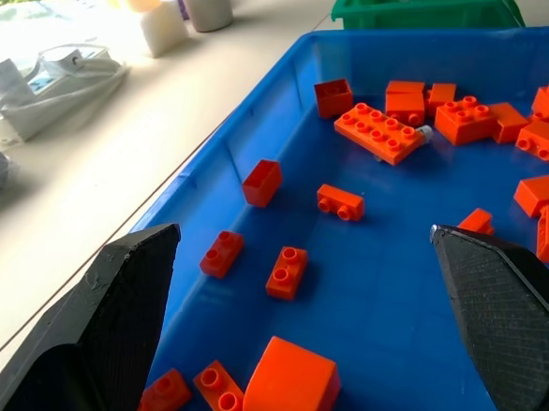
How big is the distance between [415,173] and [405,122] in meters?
0.055

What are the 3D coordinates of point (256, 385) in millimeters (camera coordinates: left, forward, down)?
(8, 149, 73)

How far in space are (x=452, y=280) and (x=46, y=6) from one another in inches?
21.20

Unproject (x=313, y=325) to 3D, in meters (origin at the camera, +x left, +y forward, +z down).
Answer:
(-0.020, 0.195, 0.064)

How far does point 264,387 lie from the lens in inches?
5.83

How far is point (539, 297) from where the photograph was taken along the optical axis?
6.2 centimetres

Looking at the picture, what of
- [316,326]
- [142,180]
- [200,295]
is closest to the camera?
[316,326]

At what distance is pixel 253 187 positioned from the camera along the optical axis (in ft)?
0.821

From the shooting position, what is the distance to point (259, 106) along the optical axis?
0.270 m

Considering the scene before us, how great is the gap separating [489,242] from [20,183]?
1.291 feet

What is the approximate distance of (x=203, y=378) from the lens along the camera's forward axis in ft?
0.572

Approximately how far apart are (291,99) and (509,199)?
178mm

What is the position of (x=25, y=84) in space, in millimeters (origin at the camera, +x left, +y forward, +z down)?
(269, 394, -131)

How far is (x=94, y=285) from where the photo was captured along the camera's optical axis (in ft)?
0.213

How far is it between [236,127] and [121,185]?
131 millimetres

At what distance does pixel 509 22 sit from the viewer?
0.293 metres

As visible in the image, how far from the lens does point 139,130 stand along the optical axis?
0.379 m

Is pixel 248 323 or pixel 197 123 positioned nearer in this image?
pixel 248 323

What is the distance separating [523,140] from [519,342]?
23.6 cm

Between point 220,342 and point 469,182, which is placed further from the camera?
point 469,182

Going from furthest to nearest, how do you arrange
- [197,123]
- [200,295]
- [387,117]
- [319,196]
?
[197,123] → [387,117] → [319,196] → [200,295]

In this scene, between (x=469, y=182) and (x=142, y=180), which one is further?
(x=142, y=180)

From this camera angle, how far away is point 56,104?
0.401m
